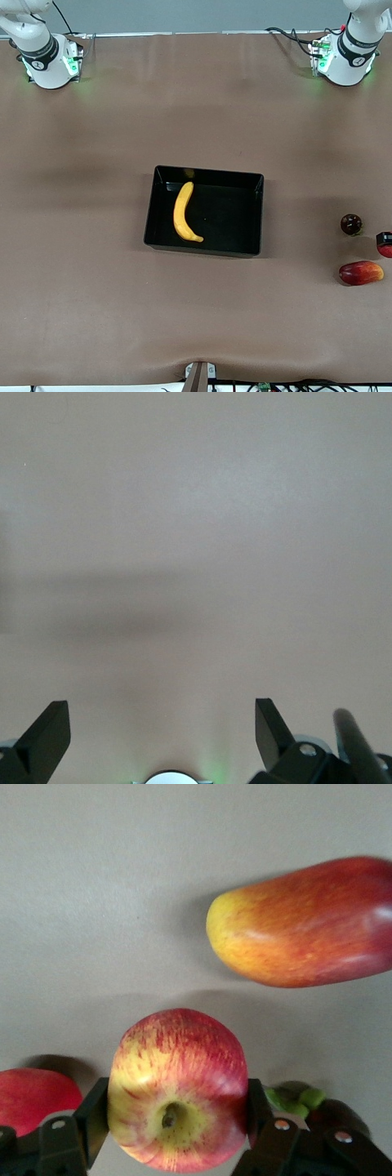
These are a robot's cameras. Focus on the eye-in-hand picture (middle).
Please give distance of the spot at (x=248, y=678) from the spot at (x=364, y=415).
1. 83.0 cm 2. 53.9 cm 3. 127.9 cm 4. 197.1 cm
2
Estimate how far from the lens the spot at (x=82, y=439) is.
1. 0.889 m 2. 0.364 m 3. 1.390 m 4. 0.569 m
4
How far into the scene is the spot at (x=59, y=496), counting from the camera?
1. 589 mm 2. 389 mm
1
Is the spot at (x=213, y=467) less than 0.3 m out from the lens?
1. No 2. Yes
1
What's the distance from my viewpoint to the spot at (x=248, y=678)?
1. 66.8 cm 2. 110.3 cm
1
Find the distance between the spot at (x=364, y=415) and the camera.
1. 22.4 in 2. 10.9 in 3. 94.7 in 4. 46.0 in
1
